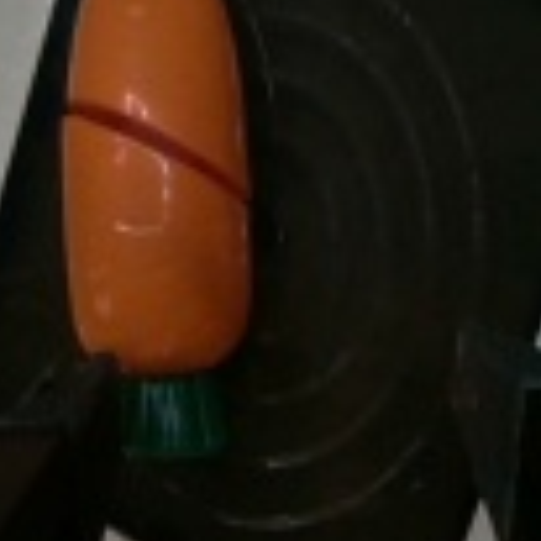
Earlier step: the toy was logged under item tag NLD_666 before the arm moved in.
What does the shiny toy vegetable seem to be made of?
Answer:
It seems to be made of glossy painted wood or plastic.
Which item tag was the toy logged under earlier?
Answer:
NLD_666
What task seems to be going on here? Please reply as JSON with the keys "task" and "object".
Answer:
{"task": "possibly picking up or placing a toy", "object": "toy carrot"}
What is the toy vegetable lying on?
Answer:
It is lying on a dark surface marked with faint circular rings.
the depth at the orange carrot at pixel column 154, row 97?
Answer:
About 0.164 metres
